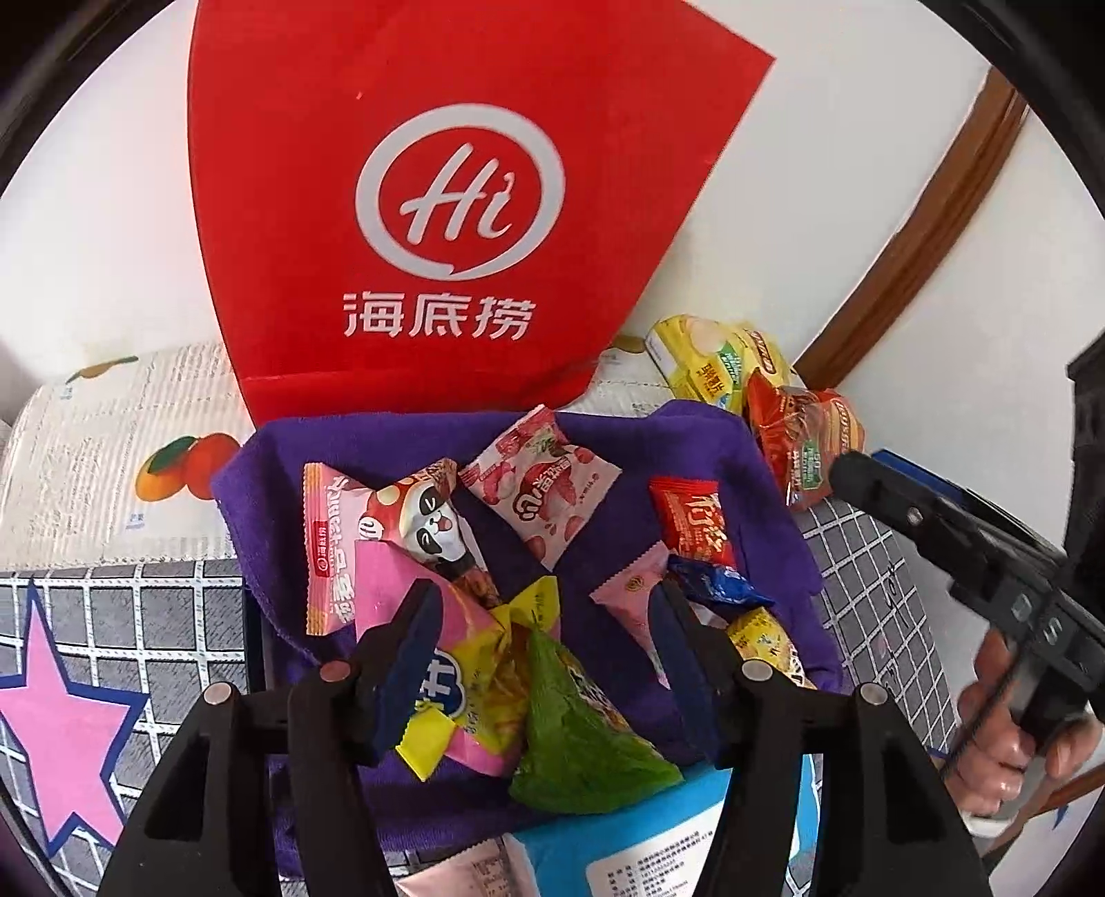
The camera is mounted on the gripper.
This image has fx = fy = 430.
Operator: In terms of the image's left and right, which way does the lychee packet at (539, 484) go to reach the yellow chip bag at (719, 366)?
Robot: right
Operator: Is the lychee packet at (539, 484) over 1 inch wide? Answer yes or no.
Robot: yes
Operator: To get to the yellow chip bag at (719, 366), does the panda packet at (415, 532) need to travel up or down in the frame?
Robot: up
